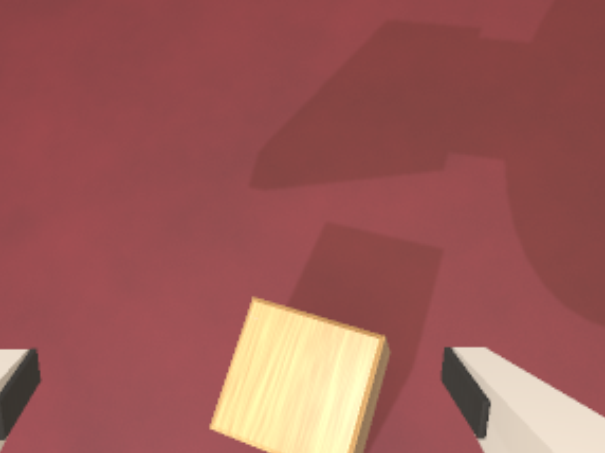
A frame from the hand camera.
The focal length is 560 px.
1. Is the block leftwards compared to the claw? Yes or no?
No
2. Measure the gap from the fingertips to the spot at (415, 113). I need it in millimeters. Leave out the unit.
135
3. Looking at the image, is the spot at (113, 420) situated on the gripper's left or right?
left
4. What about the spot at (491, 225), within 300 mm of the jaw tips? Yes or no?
Yes
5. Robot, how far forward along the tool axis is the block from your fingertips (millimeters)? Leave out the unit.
21
